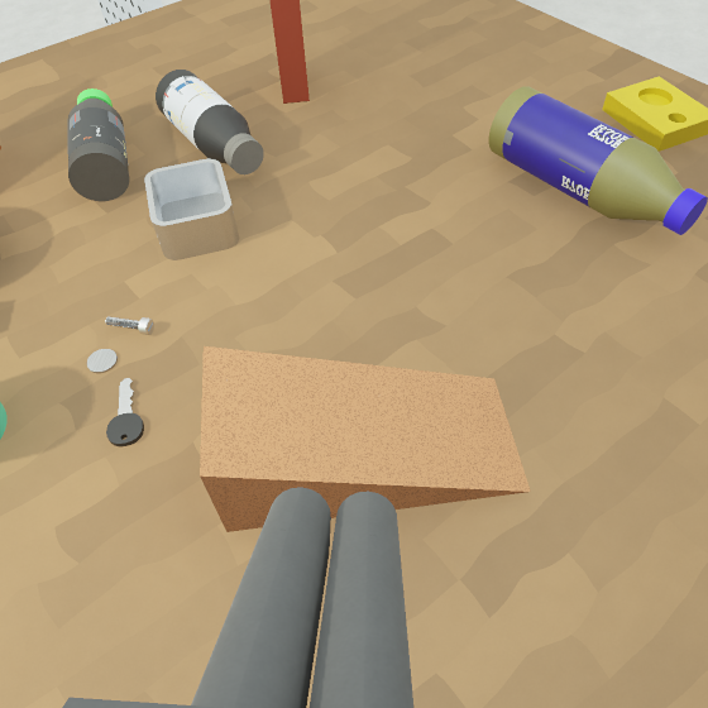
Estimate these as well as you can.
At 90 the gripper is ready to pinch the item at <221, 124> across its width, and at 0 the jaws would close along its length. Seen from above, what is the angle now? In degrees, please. approximately 51°
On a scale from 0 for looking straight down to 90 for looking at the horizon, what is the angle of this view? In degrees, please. approximately 38°
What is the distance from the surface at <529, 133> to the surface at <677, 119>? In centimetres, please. approximately 16.0 cm
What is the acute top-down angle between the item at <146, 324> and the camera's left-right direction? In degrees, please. approximately 12°
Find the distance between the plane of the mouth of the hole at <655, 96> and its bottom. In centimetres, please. approximately 0.6 cm
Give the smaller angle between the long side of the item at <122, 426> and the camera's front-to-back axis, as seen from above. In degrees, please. approximately 8°
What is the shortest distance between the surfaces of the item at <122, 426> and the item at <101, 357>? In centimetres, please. approximately 1.6 cm
